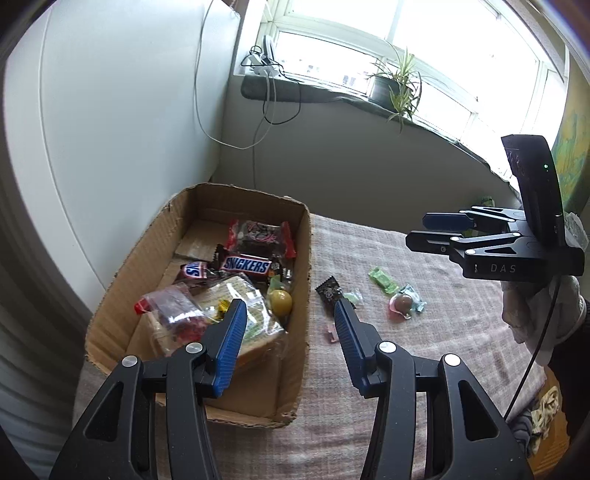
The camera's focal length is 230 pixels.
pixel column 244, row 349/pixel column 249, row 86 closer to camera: pixel column 244, row 349
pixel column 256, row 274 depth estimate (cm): 24.9
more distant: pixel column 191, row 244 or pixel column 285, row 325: pixel column 191, row 244
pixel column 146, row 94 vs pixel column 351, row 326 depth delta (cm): 11.1
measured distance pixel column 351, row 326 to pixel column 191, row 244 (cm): 24.8
